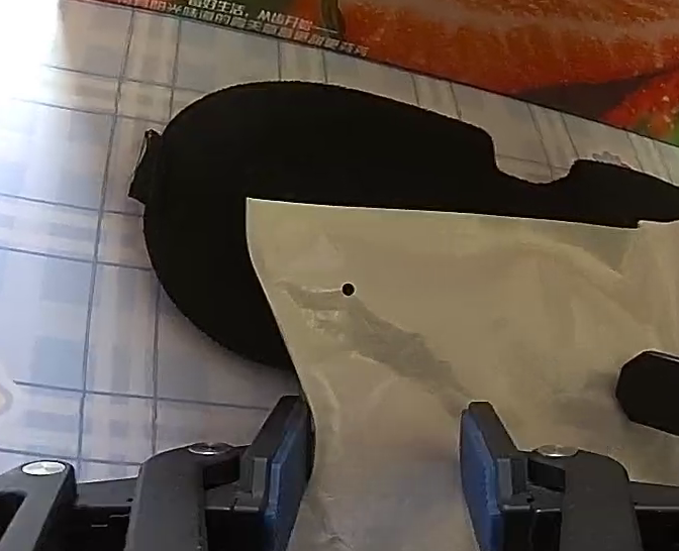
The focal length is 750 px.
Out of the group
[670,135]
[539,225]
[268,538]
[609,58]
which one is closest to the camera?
[268,538]

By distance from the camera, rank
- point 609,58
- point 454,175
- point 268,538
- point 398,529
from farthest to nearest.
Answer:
1. point 609,58
2. point 454,175
3. point 398,529
4. point 268,538

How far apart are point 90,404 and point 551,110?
0.22m

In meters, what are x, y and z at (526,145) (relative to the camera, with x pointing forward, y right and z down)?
(0.276, 0.071, -0.049)

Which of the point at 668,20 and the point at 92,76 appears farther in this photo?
the point at 668,20

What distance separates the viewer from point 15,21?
217 mm

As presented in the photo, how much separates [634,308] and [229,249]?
0.12 metres

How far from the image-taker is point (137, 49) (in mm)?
229

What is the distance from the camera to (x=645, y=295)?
21.5 centimetres

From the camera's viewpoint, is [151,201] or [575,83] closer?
[151,201]

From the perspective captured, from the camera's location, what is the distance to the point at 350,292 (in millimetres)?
184

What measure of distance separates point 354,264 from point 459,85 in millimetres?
123

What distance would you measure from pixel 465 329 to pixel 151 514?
4.62 inches

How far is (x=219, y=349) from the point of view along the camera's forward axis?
182 mm

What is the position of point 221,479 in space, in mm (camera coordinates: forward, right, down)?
(102, -17, 29)

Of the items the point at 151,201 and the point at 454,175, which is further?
the point at 454,175

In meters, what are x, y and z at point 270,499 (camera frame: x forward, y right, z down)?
(0.100, -0.010, 0.030)

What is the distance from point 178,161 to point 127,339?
0.172ft

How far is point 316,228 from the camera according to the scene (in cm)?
19.0

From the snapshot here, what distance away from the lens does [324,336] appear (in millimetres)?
175

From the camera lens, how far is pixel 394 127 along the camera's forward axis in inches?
9.17

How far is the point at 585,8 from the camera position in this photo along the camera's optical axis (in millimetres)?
248

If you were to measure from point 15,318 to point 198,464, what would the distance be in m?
0.09
